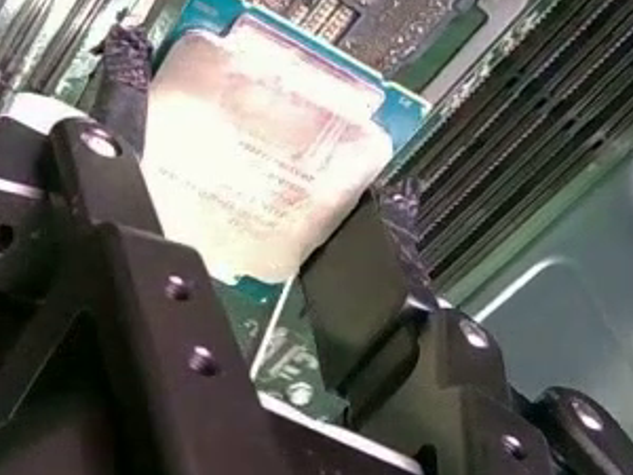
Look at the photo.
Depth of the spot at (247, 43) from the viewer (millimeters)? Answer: 134
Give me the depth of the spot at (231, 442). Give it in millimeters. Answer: 71
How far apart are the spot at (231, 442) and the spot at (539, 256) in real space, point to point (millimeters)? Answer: 187
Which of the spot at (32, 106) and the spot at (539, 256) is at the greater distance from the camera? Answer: spot at (539, 256)
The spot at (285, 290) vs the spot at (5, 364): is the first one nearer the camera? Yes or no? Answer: no
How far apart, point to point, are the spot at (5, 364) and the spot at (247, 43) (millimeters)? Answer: 65
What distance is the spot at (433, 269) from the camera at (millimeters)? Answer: 247
